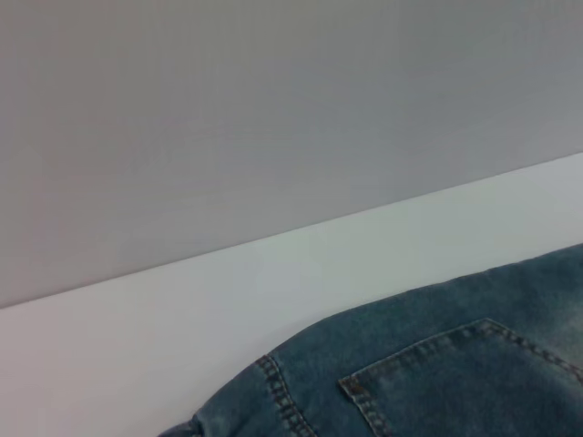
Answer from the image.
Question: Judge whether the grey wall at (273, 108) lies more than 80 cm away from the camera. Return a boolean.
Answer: False

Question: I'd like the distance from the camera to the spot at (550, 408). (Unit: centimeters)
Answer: 30.2 cm

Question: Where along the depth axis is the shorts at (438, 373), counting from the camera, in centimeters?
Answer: 32.0 cm

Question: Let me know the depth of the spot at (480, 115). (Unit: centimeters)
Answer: 43.2 cm

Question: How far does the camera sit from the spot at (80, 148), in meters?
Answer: 0.334 m

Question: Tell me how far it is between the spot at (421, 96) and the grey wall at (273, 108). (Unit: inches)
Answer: 4.5 in

